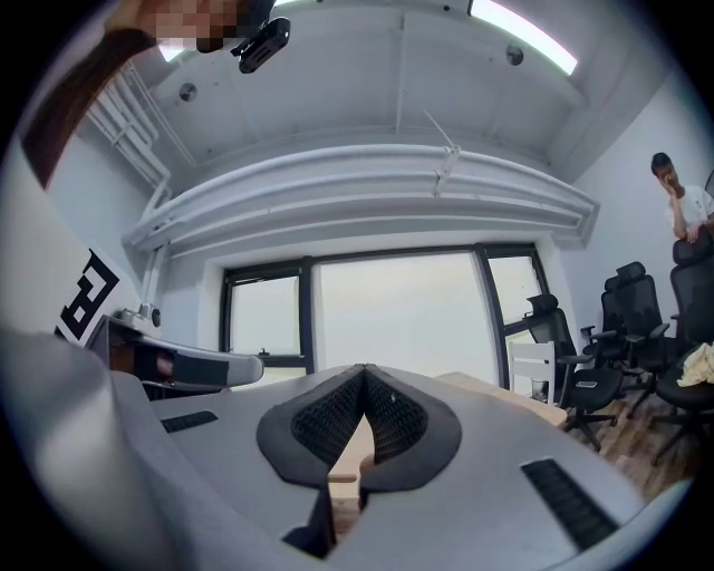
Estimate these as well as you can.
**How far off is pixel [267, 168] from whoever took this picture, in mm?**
It's about 772 mm away.

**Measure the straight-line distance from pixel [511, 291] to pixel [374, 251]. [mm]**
My estimate is 1476 mm.

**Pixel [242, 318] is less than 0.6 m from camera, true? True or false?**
False

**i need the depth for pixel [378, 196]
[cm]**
Estimated at 115.0 cm.

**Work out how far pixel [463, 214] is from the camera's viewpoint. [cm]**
Looks like 129.6 cm.

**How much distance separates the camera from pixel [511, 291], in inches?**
I'd say 55.5 in.

